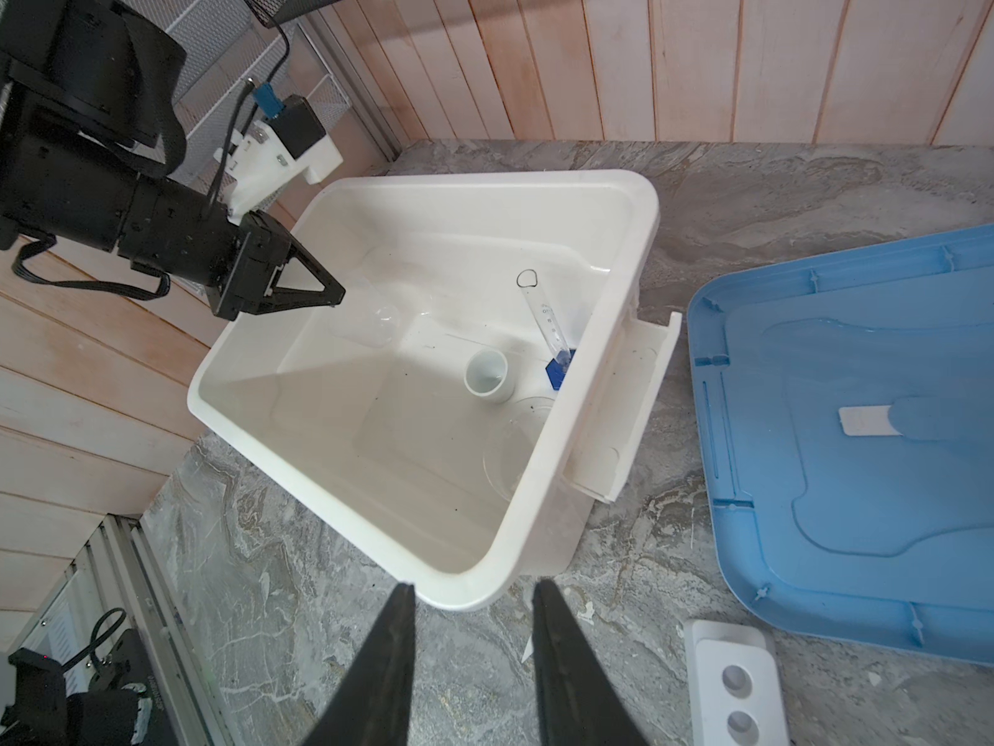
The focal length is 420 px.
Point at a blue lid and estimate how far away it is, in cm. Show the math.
Position in the image: (896, 368)
Opposite edges: (892, 242), (892, 646)
Size in pixels = 646 - 242 = 404 px
Actual size ≈ 25.4 cm
Distance from the camera = focal length * actual size / size in pixels = 420 * 25.4 / 404 = 26.4 cm
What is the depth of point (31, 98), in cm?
21.2
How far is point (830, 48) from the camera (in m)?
0.330
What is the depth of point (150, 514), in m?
0.592
